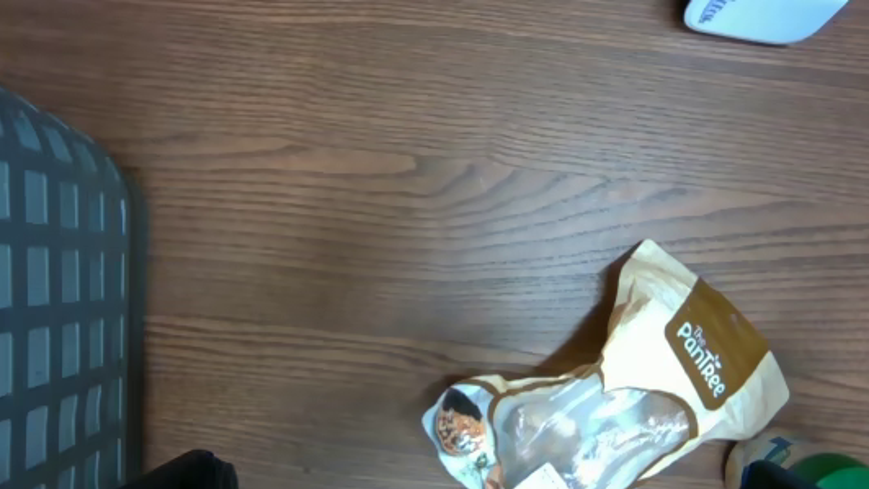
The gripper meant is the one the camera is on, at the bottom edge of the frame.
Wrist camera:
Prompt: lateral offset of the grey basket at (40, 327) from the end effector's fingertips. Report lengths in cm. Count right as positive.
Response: -19.6

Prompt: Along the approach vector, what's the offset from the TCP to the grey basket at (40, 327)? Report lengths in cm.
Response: 13.2

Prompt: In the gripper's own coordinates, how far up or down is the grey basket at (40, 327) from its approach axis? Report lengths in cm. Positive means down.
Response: 4.3

